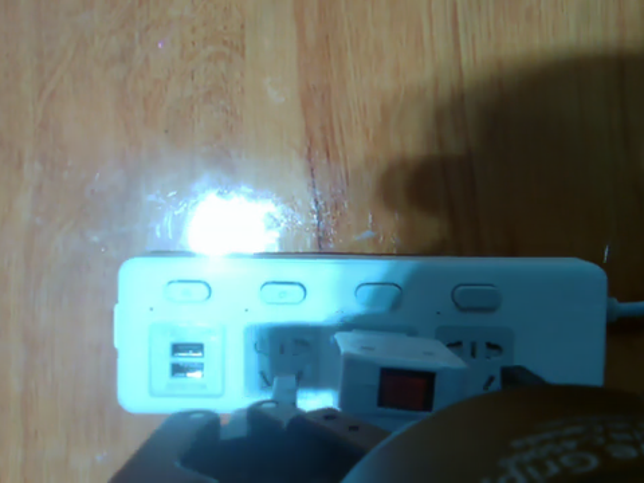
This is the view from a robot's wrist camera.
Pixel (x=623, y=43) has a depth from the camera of 29.9 centimeters.
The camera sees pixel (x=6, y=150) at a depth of 29.0 centimeters.
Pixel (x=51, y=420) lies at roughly 29.5 centimeters from the camera.
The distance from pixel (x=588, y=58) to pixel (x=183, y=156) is 20.0 centimeters.
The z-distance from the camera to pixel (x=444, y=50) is 29.6 centimeters.
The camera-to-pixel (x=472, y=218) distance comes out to 29.9 centimeters.
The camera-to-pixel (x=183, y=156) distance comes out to 29.3 centimeters.
